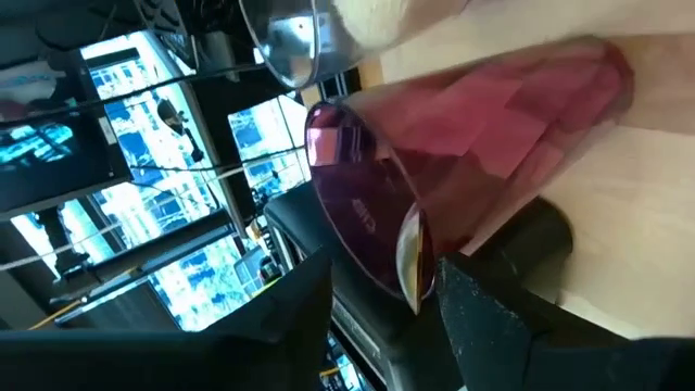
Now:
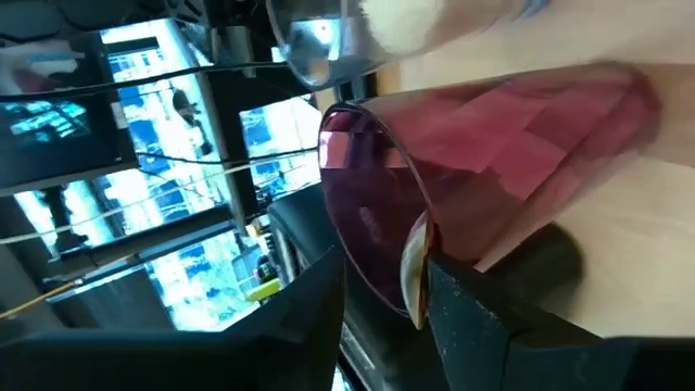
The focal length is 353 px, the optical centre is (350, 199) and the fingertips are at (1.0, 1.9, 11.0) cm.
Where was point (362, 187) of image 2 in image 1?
[352, 180]
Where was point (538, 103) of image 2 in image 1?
[513, 83]
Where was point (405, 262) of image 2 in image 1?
[401, 249]
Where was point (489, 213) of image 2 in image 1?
[473, 191]
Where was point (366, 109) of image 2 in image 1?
[348, 105]
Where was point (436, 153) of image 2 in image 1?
[419, 142]
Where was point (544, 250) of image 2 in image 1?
[532, 224]
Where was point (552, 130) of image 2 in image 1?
[530, 108]
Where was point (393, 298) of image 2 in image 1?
[391, 284]
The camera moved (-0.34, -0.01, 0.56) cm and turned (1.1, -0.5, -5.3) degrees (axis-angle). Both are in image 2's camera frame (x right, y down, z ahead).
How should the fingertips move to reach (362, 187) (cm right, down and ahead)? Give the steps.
Same point in image 1: (352, 180)
Lens distortion: small
Without the rotation = (352, 180) rotated by (-1.1, 0.5, 5.3) degrees = (357, 187)
Parallax in x = 357 - 362 = -5 px, too small to triangulate
Depth by eye ≈ 17.2 cm
Right of the camera = (x - centre x) * depth / focal length = (362 - 350) * 17.2 / 353 = 0.6 cm
Down from the camera = (y - centre y) * depth / focal length = (187 - 199) * 17.2 / 353 = -0.6 cm
Offset = (right, down, depth) - fingertips = (0.6, -0.6, 17.2) - (1.0, 1.9, 11.0) = (-0.4, -2.5, 6.2) cm
Between the fingers? no
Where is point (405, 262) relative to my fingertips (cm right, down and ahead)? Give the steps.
Same point in image 1: (401, 249)
Lens distortion: small
Without the rotation = (401, 249) rotated by (-1.1, 0.5, 5.3) degrees = (399, 261)
Parallax in x = 399 - 405 = -6 px, too small to triangulate
Depth by eye ≈ 11.8 cm
Right of the camera = (x - centre x) * depth / focal length = (405 - 350) * 11.8 / 353 = 1.8 cm
Down from the camera = (y - centre y) * depth / focal length = (262 - 199) * 11.8 / 353 = 2.1 cm
Offset = (right, down, depth) - fingertips = (1.8, 2.1, 11.8) - (1.0, 1.9, 11.0) = (0.8, 0.2, 0.8) cm
Between the fingers? maybe
